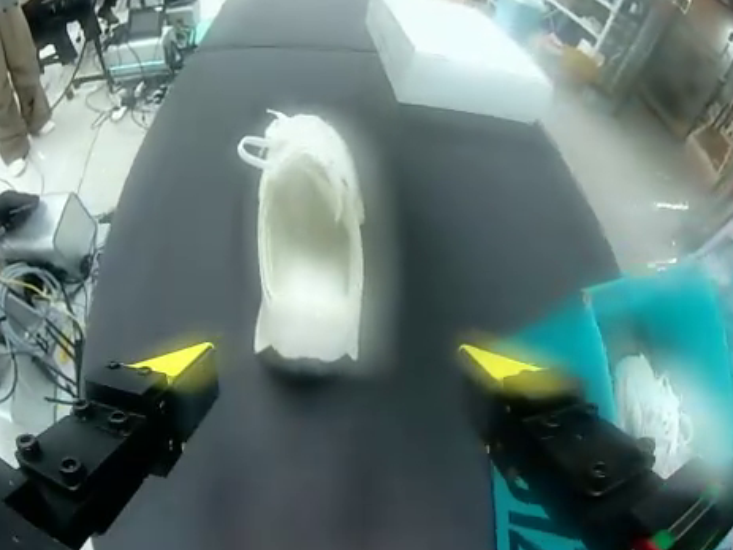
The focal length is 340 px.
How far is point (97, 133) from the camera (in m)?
1.42
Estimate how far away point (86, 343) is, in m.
0.25
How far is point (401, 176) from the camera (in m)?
0.42
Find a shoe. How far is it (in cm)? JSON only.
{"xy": [307, 233], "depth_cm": 25.5}
